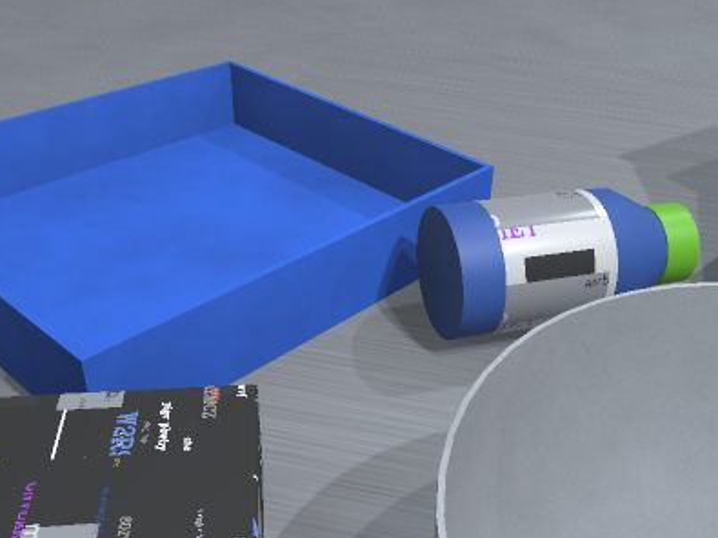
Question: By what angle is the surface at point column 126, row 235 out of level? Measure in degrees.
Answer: 0°

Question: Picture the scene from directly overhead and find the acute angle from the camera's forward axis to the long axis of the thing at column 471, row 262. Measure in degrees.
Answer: 74°

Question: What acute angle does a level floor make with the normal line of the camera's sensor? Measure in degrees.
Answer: 32°

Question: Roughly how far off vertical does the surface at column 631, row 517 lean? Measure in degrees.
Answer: 31°

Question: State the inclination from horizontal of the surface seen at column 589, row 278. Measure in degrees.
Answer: 78°

